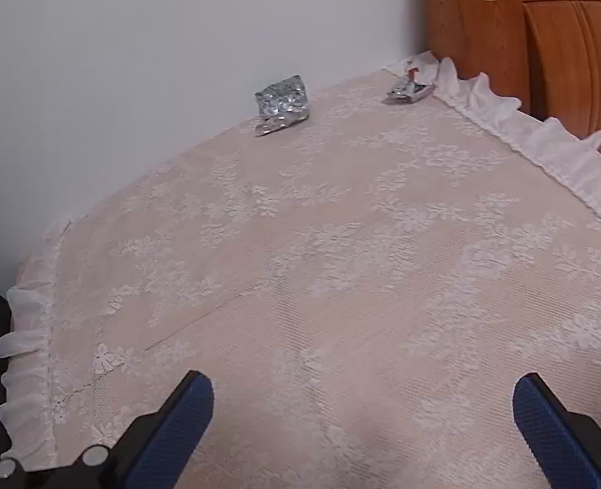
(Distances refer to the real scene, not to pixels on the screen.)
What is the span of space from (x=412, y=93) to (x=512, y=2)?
0.799ft

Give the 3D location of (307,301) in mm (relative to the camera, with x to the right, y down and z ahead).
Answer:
(5, 44, 292)

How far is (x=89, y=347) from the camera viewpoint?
1.067 ft

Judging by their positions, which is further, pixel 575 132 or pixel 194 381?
pixel 575 132

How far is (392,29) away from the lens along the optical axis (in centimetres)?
50.2

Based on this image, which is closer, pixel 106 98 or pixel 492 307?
pixel 492 307

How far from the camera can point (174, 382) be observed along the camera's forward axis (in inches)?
10.84

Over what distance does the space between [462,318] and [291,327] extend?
0.418 feet

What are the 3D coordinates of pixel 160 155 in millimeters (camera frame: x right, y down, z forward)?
(-205, -129, 504)

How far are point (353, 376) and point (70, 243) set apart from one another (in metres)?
0.434

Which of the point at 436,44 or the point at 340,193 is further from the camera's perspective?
the point at 436,44

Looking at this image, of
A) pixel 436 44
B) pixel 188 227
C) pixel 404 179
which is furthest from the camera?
pixel 436 44

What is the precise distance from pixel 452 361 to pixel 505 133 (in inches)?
11.11

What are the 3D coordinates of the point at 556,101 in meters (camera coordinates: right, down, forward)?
(0.412, -0.255, 0.483)

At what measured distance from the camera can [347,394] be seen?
231 millimetres

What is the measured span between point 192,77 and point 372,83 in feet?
0.848

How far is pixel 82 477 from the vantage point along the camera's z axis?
58 mm

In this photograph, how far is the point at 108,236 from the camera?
1.422ft

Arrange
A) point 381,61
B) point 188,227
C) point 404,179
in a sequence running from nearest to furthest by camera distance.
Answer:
point 404,179
point 188,227
point 381,61

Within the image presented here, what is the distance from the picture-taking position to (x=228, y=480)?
212mm

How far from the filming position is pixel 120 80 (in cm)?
41.3

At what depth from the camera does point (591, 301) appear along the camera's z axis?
0.700ft

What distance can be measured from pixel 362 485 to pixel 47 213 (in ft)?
1.782
